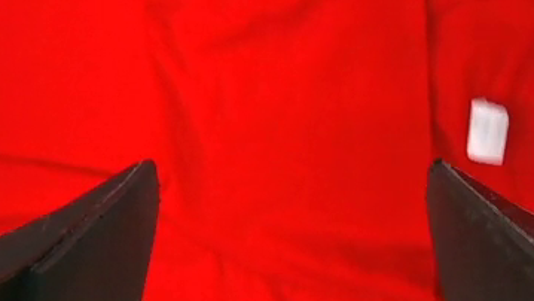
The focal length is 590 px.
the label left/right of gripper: Right.
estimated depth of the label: 11 in.
